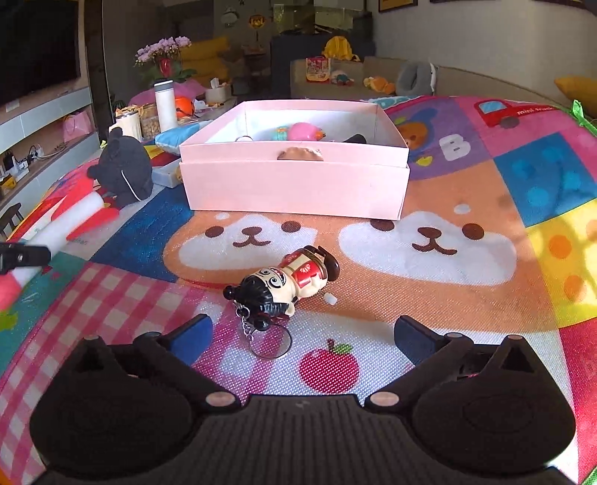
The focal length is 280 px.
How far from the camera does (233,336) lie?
15.0 cm

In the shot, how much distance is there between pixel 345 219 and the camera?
242 millimetres

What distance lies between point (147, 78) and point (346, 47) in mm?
1717

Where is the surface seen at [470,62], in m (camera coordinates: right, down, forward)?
(0.942, -1.068, 1.079)

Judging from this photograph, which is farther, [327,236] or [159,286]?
[327,236]

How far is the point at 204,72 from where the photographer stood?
2.13 meters

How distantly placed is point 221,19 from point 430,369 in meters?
6.50

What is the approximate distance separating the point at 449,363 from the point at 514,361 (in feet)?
0.08

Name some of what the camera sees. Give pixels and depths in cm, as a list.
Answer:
- doll keychain [287,284]: 14.9 cm
- black plush [125,174]: 25.5 cm
- play mat [429,299]: 17.1 cm
- pink box [295,187]: 22.9 cm

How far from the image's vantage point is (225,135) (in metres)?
0.31

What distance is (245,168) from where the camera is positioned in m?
0.22

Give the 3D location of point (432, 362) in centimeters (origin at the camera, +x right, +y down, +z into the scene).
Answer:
(3.8, 3.2, 7.0)

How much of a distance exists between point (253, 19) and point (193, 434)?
6.36 meters

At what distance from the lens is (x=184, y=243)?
217mm

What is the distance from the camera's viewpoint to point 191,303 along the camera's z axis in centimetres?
16.8

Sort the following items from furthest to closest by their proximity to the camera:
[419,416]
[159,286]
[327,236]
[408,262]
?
[327,236] > [408,262] > [159,286] > [419,416]

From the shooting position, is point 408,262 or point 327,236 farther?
point 327,236

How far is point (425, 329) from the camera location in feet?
0.34
